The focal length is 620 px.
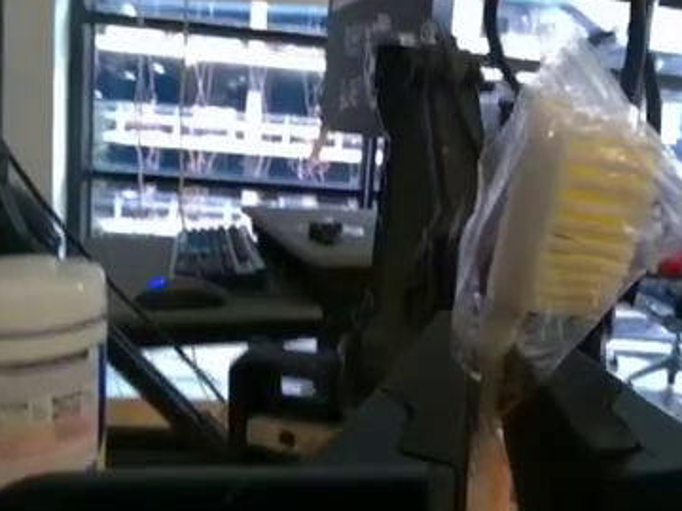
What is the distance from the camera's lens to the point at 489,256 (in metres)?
0.08

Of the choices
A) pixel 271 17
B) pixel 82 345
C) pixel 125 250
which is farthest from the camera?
pixel 271 17

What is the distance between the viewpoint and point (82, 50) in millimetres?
3347

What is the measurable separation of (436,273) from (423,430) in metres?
0.27

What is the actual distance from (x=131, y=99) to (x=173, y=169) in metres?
0.42

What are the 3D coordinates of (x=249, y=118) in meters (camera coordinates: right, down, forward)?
(-0.484, -0.748, 3.393)

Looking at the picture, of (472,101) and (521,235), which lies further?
(472,101)

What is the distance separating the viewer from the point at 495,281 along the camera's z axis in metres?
0.08

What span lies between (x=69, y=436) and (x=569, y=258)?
0.47 metres

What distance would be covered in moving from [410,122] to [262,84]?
3097 mm

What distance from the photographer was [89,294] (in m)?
0.47

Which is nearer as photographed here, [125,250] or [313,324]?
[313,324]

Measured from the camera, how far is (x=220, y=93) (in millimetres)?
3371

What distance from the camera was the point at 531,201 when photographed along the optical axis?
7.1 cm

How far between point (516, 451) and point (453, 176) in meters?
0.31

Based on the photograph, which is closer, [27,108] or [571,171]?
[571,171]

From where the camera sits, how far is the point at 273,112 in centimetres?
338.1

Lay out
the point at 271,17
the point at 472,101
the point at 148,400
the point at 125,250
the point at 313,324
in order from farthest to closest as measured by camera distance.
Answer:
the point at 271,17, the point at 125,250, the point at 313,324, the point at 148,400, the point at 472,101

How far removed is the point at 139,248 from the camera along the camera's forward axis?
119.3 cm

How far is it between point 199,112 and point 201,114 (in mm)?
14

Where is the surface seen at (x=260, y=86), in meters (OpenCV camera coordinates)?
(-0.421, -0.916, 3.353)

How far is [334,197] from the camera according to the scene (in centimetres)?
349.3

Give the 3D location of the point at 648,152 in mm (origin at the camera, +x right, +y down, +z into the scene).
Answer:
(37, -12, 69)
